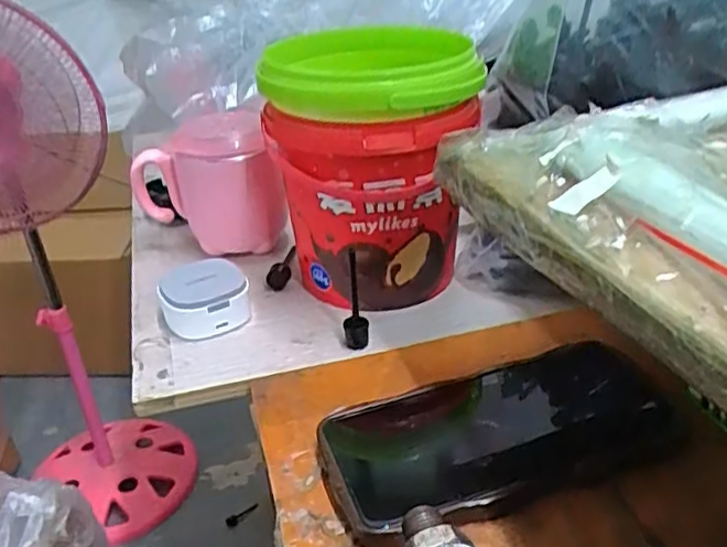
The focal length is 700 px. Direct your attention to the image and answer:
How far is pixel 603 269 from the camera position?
0.223 meters

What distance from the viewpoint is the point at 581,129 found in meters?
0.277

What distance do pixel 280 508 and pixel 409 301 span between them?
0.178m

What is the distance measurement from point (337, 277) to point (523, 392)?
0.174 m

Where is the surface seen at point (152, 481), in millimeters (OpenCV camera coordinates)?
(-376, 370, 1250)

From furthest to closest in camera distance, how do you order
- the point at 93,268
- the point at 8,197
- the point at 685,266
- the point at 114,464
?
1. the point at 93,268
2. the point at 114,464
3. the point at 8,197
4. the point at 685,266

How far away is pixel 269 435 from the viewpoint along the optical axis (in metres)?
0.352

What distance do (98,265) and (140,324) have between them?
102.3 centimetres

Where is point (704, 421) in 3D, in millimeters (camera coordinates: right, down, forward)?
(164, 71, 337)

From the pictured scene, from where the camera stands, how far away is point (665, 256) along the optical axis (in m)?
0.216

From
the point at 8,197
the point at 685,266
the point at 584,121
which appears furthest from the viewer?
the point at 8,197

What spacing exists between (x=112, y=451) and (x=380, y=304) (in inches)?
40.49

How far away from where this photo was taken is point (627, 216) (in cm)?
23.5

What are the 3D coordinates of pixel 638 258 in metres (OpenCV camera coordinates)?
(0.086, -0.005, 0.220)

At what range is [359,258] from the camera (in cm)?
42.7

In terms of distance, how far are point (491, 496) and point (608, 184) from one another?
0.139 metres

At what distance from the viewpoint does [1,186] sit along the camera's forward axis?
0.904 m

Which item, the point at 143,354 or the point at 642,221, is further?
the point at 143,354

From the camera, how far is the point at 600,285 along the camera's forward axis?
0.226 metres

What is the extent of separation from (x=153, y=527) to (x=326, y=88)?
3.368 ft

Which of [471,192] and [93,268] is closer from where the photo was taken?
[471,192]

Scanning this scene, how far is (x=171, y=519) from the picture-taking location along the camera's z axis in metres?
1.195

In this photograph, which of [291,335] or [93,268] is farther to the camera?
[93,268]
